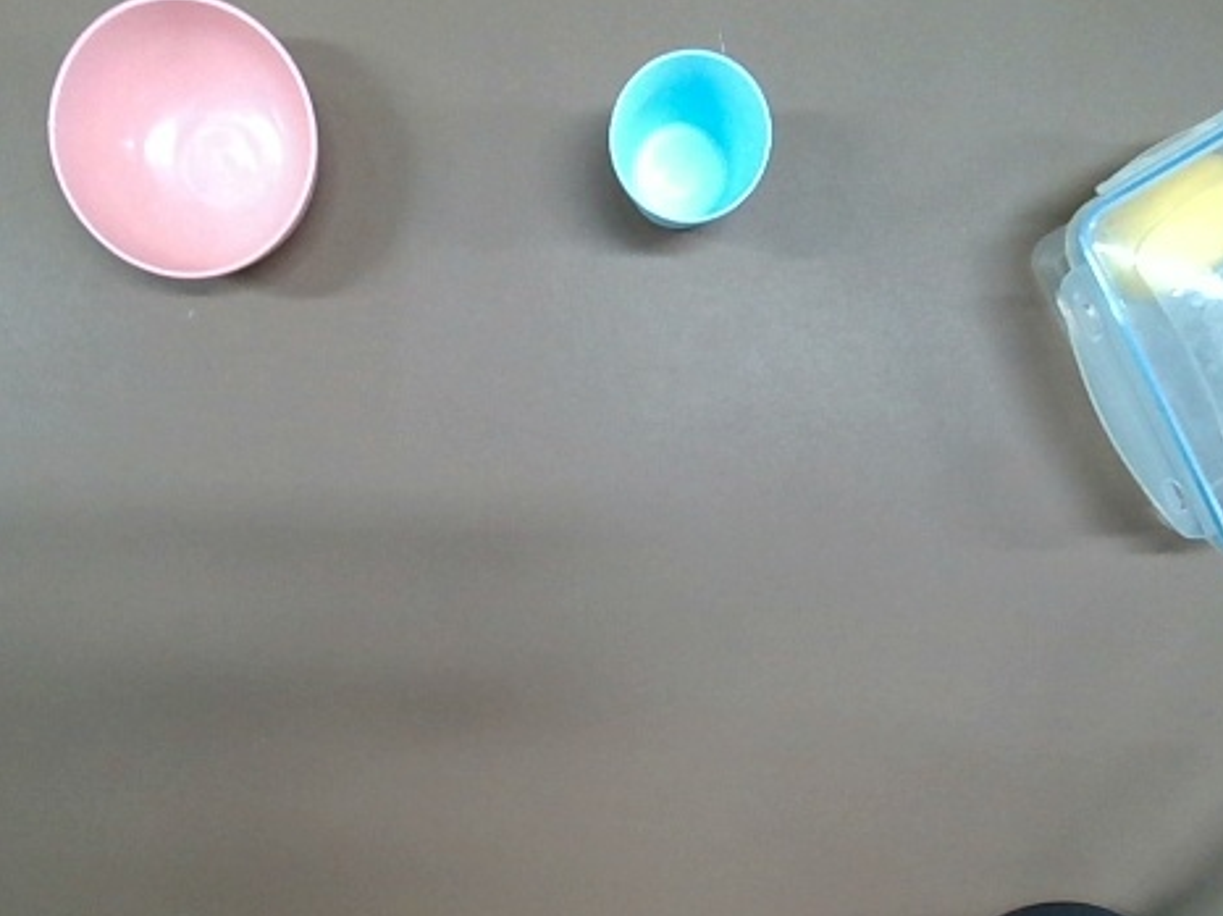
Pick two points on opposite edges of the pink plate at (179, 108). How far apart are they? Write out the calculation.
Physical size: about 13.9 cm
Edge pixels: (51, 135), (316, 135)
Size in the image = 316 - 51 = 265 px
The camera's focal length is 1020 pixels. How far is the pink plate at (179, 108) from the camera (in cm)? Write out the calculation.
Distance from the camera = focal length * physical size / size in the image = 1020 * 13.9 / 265 = 53.5 cm
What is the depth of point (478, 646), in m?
0.612
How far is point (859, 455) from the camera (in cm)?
58.5
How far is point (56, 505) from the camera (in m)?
0.603
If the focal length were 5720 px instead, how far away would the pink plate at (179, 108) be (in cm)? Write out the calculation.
Distance from the camera = focal length * physical size / size in the image = 5720 * 13.9 / 265 = 300.0 cm
